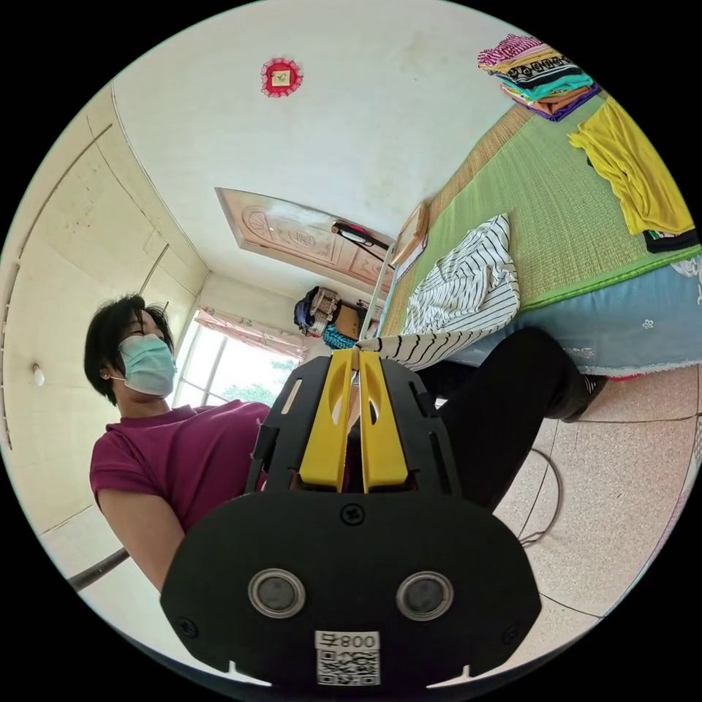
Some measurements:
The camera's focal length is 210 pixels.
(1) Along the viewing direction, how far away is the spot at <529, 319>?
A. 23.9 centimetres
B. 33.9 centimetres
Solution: B.
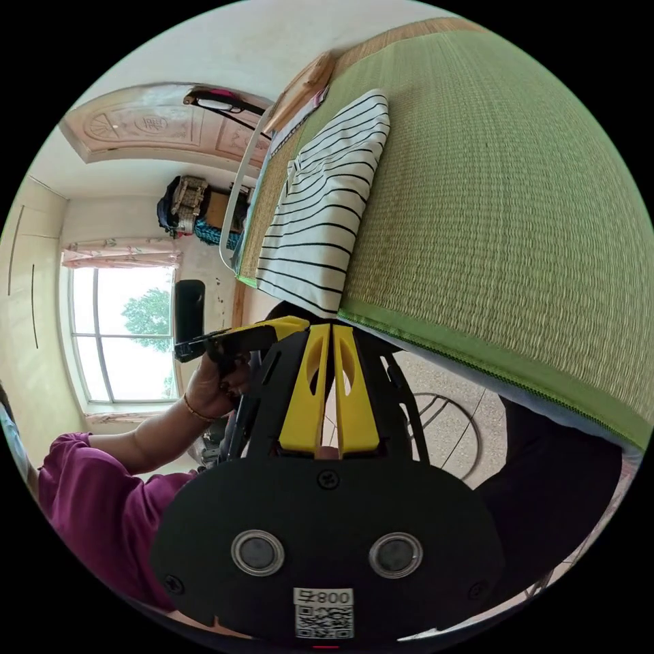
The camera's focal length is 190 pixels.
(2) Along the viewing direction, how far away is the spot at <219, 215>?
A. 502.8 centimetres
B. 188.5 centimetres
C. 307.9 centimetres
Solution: B.
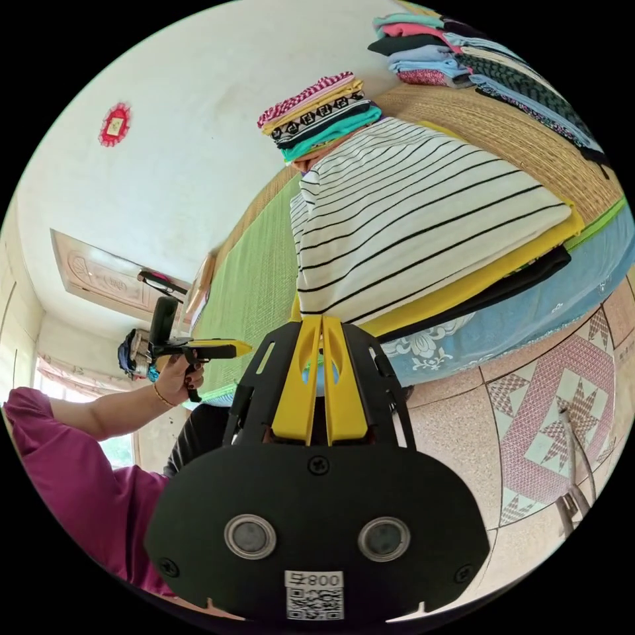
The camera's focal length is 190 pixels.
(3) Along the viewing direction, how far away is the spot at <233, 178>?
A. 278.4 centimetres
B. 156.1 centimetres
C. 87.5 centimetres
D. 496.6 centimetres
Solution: C.
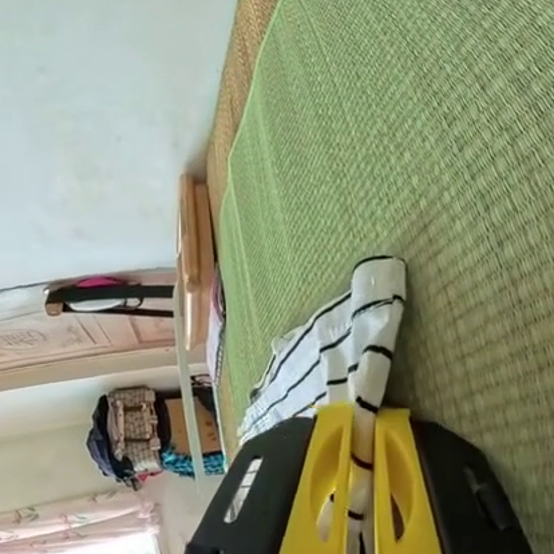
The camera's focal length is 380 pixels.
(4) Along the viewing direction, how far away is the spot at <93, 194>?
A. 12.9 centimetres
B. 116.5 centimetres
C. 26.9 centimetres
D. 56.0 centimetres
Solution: B.
